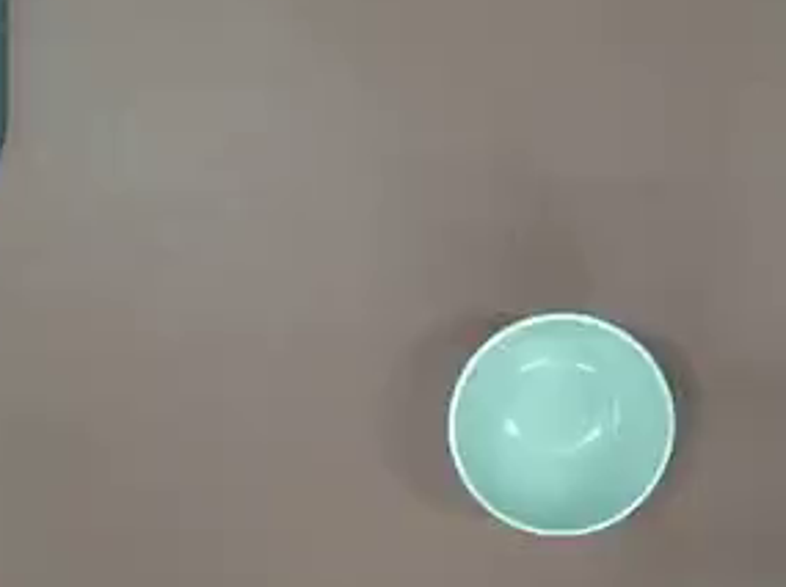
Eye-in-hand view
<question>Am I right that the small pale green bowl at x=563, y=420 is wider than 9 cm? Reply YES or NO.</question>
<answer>YES</answer>
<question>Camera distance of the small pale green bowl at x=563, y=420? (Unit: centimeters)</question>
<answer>61.1 cm</answer>
